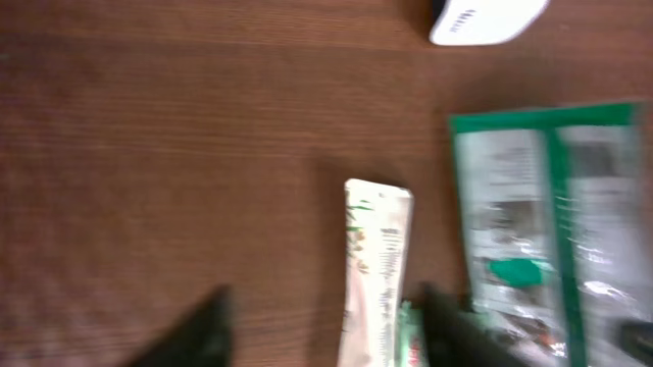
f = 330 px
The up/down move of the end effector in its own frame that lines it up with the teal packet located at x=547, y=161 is 2.9 cm down.
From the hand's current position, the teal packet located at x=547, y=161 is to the right.
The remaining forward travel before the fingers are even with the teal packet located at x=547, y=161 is 17.8 cm.
